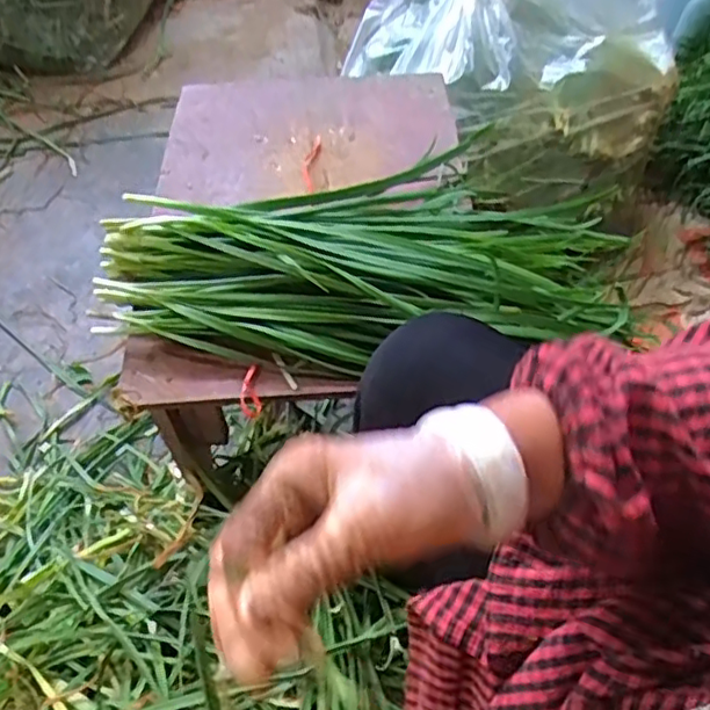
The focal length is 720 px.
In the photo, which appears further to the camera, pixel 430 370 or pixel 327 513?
pixel 430 370

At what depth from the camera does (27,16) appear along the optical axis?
1.27 meters

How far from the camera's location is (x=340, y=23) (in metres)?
1.42

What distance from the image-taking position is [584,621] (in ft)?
1.24

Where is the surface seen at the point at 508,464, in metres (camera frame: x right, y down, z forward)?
(0.065, 0.047, 0.303)

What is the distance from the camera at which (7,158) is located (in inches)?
48.52

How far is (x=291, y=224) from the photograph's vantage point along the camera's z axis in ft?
2.06

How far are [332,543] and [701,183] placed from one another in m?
1.10

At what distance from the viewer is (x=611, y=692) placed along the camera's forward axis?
349 mm

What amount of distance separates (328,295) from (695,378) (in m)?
0.32

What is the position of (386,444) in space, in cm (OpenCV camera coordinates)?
(1.4, 3.9, 31.0)

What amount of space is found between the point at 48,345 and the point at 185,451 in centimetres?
42.0

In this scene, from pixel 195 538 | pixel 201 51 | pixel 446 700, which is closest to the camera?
pixel 446 700

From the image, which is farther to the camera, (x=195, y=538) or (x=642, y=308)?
(x=642, y=308)

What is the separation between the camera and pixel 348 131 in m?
0.78

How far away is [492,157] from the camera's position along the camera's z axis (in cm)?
96.3

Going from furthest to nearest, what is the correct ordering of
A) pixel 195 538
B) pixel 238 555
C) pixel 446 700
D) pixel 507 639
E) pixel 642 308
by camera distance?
1. pixel 642 308
2. pixel 195 538
3. pixel 446 700
4. pixel 507 639
5. pixel 238 555

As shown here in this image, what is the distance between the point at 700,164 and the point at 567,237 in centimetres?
61.7

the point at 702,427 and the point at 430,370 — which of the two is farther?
the point at 430,370

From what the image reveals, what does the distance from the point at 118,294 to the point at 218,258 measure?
0.09m

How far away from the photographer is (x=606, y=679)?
1.165 ft

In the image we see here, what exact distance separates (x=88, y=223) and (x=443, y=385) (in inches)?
35.10

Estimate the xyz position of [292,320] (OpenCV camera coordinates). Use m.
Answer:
(-0.052, -0.029, 0.602)
